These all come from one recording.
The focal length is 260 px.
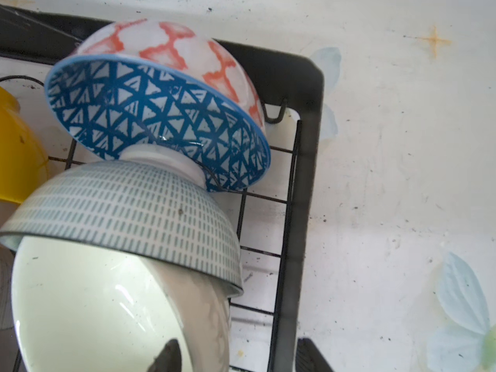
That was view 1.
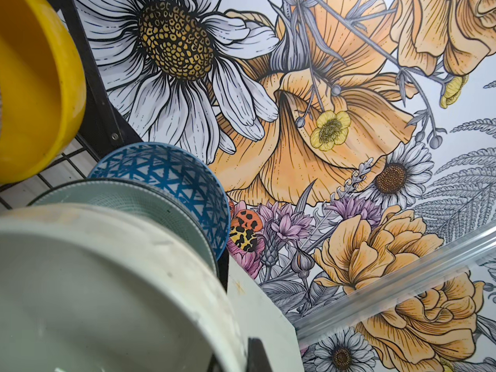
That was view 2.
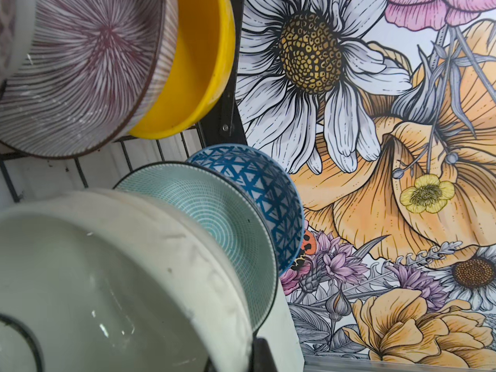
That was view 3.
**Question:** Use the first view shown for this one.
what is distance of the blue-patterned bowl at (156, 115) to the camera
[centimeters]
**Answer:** 18.3 centimetres.

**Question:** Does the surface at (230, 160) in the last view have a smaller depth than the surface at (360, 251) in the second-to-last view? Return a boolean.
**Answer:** True

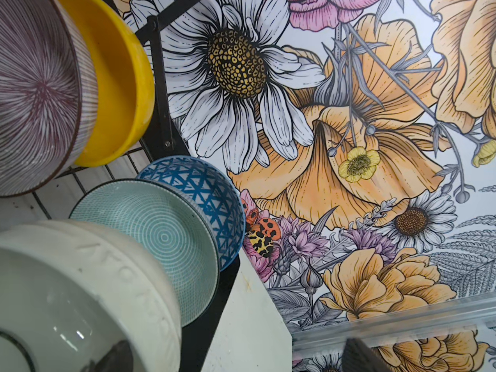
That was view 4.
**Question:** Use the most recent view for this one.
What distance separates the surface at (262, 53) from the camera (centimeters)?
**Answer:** 41.3 centimetres.

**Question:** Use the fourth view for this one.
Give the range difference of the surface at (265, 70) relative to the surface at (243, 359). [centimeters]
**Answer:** 5.9 centimetres.

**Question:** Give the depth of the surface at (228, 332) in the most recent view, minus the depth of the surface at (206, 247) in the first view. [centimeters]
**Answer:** 25.1 centimetres.

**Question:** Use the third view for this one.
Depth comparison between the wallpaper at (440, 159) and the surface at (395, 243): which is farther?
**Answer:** The surface at (395, 243).

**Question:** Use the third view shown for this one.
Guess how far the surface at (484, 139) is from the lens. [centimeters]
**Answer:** 35.1 centimetres.

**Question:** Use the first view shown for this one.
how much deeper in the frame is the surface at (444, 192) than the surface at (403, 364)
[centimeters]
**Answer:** 3.0 centimetres.

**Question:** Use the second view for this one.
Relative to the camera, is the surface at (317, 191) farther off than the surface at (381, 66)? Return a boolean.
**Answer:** True

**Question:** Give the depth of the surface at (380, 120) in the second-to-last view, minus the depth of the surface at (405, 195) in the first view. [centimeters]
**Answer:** 16.4 centimetres.

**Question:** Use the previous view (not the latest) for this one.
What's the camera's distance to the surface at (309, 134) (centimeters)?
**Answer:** 41.4 centimetres.

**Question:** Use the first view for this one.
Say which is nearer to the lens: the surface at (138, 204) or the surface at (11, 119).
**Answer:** The surface at (138, 204).

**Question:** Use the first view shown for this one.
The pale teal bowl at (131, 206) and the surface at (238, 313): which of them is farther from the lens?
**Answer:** The surface at (238, 313).

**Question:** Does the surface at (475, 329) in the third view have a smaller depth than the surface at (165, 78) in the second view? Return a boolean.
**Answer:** False

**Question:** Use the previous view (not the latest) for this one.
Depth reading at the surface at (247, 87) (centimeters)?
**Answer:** 41.9 centimetres.

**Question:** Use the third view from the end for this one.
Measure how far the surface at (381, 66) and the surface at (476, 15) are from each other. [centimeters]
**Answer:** 12.8 centimetres.

